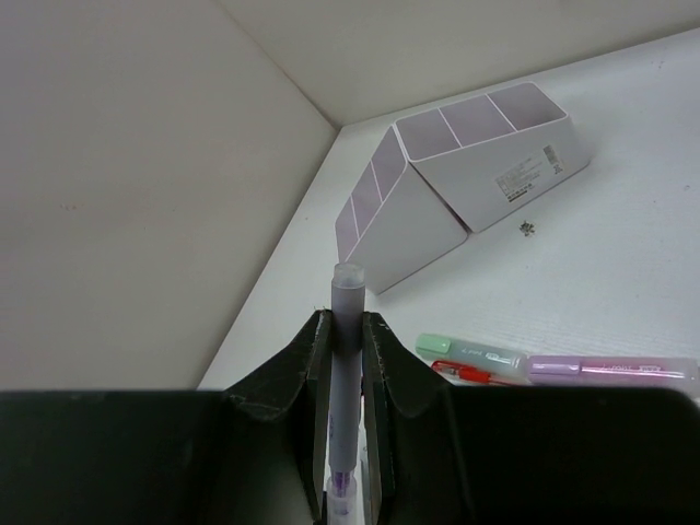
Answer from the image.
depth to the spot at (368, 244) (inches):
19
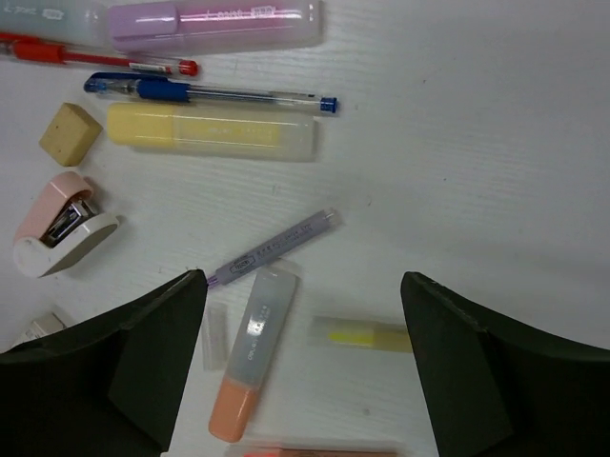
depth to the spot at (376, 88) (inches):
8
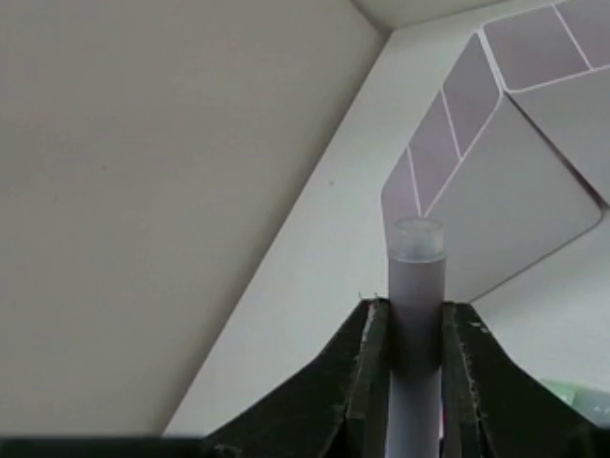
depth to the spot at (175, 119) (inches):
31
